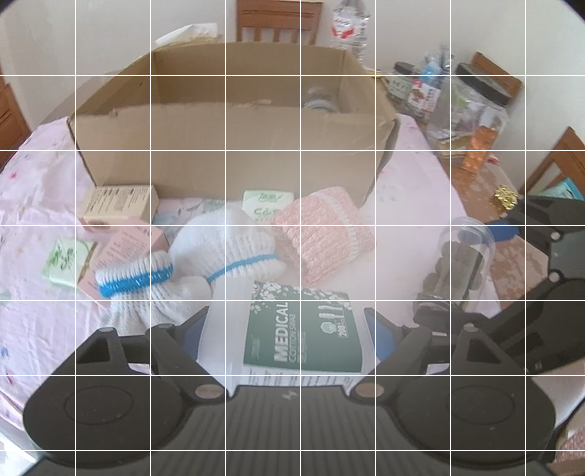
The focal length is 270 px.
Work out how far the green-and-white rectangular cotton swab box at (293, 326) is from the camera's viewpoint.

126 millimetres

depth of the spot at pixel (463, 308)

147 millimetres

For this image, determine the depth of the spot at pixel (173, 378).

64 millimetres

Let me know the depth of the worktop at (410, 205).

282 millimetres

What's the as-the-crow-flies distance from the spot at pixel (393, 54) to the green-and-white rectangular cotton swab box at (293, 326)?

1470 millimetres

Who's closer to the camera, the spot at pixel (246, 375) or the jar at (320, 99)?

the spot at pixel (246, 375)

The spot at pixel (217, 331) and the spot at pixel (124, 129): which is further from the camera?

the spot at pixel (124, 129)

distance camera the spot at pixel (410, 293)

218 millimetres

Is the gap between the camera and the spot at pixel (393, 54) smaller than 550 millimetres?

no

